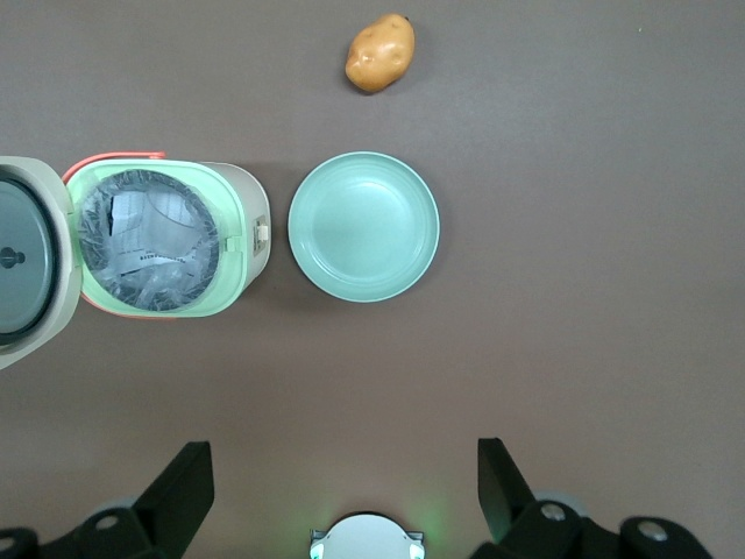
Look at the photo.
Input: Say how the jaws should travel, in their own frame, to arrive at the lid @ (29, 256). (in inches) Format: JSON Use signs: + is right and up and forward.
Output: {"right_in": -12, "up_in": 2, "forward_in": 9}
